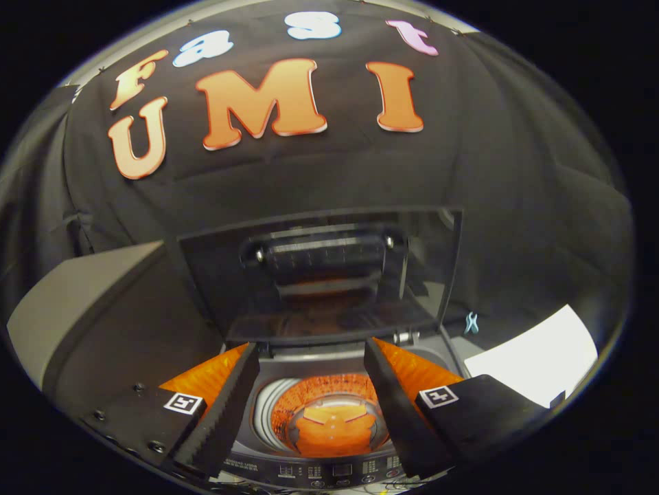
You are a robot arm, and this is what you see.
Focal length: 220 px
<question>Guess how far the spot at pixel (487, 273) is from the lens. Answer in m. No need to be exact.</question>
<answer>Its depth is about 0.88 metres.</answer>
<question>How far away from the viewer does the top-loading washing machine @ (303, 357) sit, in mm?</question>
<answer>Depth: 336 millimetres.</answer>
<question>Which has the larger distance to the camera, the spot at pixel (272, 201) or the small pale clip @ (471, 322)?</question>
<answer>My answer is the small pale clip @ (471, 322).</answer>
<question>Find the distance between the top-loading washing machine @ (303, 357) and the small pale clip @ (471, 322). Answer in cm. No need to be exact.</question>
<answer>116 centimetres</answer>
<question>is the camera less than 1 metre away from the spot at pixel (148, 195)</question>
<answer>Yes</answer>
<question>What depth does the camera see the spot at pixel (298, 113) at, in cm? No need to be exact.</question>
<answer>That's 52 centimetres.</answer>
